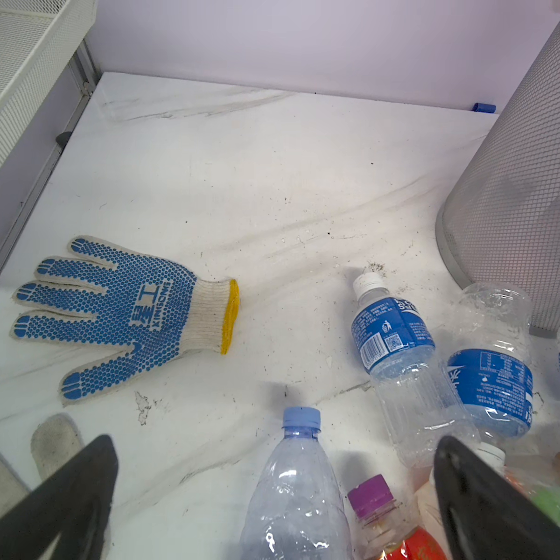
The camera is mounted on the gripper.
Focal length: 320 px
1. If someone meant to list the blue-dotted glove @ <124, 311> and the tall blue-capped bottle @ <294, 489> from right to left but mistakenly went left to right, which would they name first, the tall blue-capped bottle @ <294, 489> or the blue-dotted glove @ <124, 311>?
The blue-dotted glove.
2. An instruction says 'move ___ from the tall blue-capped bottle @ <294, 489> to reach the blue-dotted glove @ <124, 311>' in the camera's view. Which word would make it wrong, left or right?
Right.
